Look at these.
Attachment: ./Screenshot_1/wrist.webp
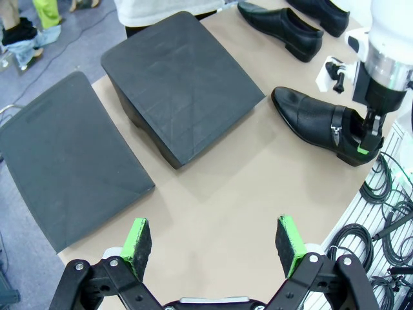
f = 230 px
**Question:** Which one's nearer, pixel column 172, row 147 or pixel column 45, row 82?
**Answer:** Pixel column 172, row 147

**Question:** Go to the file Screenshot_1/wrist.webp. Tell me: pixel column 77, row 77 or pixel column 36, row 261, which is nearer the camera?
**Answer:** Pixel column 77, row 77

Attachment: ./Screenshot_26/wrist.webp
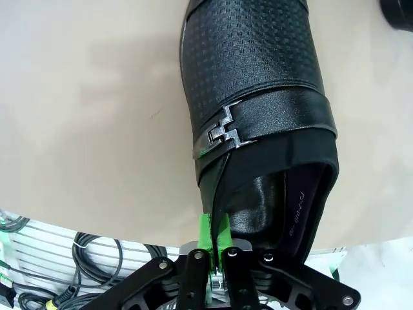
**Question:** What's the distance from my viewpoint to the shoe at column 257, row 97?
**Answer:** About 10.5 centimeters

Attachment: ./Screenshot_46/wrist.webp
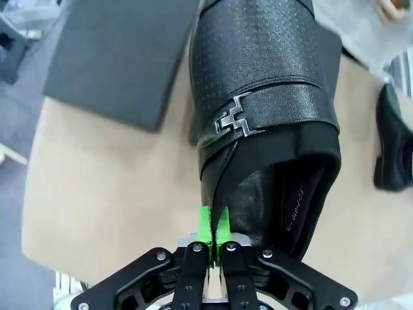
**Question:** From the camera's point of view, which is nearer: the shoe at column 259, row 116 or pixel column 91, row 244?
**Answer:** The shoe at column 259, row 116

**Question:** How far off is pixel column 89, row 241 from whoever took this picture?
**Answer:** About 36.7 centimeters

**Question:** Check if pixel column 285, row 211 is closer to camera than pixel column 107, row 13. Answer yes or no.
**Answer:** Yes

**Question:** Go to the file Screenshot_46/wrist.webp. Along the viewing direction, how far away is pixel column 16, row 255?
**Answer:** About 109.3 centimeters

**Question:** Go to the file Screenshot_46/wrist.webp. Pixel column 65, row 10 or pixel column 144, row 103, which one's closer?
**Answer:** Pixel column 144, row 103

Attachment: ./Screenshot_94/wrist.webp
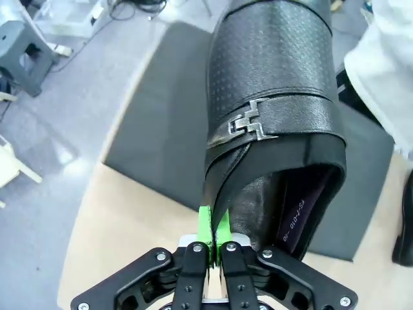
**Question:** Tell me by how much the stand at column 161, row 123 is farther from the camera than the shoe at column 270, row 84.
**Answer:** About 23.0 centimeters

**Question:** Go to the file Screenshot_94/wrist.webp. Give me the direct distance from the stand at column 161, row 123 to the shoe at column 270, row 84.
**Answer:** About 24.9 centimeters

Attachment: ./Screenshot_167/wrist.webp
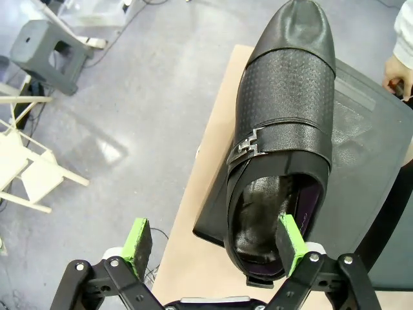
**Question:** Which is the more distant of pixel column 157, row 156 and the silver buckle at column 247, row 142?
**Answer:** Pixel column 157, row 156

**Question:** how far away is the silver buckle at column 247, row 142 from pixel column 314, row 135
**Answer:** About 5.2 centimeters

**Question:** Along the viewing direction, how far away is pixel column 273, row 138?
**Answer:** About 16.0 centimeters

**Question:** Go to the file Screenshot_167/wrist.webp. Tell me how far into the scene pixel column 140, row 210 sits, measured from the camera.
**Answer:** About 122.3 centimeters

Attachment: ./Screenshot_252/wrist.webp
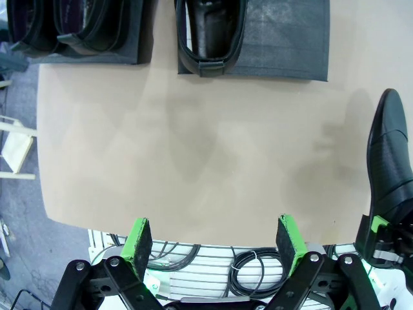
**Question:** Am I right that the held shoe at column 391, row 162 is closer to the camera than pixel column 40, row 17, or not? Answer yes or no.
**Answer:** No

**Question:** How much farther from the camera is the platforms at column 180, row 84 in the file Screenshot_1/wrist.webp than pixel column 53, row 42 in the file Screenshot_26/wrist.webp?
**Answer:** 25.9 centimeters

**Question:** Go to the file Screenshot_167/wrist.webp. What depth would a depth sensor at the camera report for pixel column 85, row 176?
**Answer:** About 126.3 centimeters

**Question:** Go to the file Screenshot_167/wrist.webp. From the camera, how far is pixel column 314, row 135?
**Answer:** About 15.3 centimeters

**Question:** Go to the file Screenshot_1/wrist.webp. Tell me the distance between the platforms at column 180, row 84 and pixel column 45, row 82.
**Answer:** About 173.7 centimeters

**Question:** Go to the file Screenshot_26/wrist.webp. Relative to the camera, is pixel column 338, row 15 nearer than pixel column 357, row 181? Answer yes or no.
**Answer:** Yes

